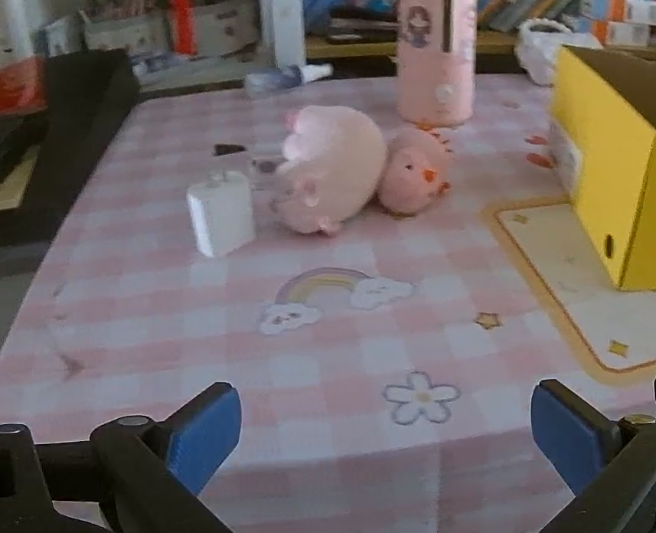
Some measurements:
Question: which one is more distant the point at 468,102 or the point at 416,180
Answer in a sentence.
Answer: The point at 468,102 is the farther one.

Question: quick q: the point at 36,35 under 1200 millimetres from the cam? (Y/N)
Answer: Y

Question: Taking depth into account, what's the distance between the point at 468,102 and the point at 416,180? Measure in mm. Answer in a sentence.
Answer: It comes to 222 millimetres.

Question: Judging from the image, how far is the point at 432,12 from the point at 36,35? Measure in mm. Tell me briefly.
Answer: Approximately 642 millimetres.

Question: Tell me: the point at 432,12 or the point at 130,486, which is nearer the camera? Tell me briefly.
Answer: The point at 130,486, it seems.

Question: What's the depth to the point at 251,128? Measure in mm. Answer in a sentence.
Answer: I'd estimate 629 millimetres.

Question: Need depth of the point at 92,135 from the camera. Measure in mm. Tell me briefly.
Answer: Approximately 586 millimetres.

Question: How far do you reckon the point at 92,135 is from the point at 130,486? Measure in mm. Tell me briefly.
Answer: ~586 millimetres

